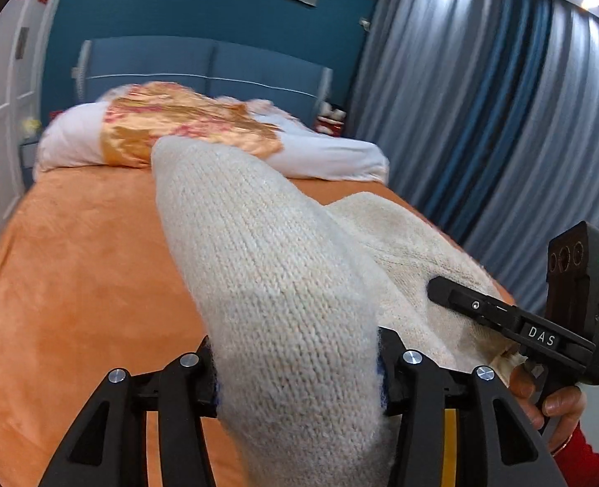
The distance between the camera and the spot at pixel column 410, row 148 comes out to 66.7in.
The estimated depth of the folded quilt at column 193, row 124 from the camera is 33.2in.
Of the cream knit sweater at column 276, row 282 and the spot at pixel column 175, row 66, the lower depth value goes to the cream knit sweater at column 276, row 282.
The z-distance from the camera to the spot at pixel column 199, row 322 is 16.9in.
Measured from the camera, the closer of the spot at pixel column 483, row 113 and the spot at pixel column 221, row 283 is the spot at pixel column 221, row 283.
